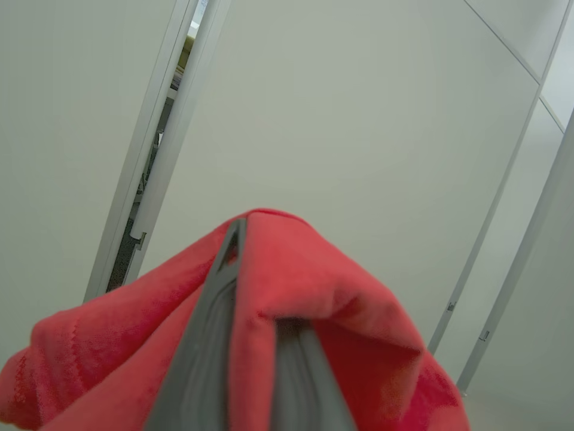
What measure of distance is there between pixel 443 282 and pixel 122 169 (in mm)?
1053

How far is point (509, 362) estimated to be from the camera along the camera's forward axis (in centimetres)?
97.5

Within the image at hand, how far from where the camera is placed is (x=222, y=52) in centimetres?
48.0

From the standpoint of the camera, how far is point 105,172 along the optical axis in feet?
1.412

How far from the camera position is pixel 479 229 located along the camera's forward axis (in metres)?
1.088

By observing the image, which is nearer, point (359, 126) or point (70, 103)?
point (70, 103)

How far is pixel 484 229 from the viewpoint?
3.460ft

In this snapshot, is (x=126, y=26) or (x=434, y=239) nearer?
(x=126, y=26)

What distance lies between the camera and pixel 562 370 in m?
0.880

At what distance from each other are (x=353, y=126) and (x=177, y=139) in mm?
385

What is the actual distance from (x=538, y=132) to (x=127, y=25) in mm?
1175

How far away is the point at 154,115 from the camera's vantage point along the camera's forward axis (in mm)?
452

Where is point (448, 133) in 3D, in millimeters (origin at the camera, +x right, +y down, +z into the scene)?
(443, -225, 851)

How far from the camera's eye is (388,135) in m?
0.732

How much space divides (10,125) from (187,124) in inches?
9.76

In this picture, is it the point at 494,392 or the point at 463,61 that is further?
the point at 494,392

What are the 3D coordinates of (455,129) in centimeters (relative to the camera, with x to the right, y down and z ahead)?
(46.9, -24.0, 86.4)

